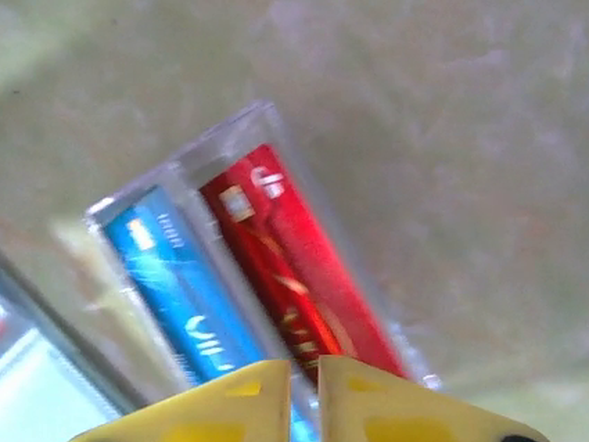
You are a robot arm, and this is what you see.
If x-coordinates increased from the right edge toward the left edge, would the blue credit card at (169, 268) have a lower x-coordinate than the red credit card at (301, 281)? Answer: no
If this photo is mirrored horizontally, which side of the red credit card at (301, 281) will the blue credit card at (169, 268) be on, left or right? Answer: right
